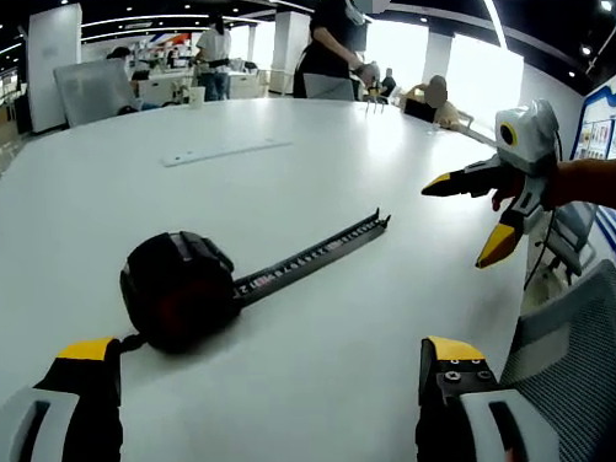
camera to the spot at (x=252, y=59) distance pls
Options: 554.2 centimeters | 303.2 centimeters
554.2 centimeters
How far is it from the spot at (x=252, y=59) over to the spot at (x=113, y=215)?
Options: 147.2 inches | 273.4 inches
273.4 inches
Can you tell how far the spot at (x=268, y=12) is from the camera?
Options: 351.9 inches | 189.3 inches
189.3 inches
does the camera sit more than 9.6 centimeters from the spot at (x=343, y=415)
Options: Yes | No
Yes
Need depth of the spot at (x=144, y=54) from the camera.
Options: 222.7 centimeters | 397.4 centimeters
397.4 centimeters
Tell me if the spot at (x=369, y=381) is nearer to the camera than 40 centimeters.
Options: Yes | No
Yes
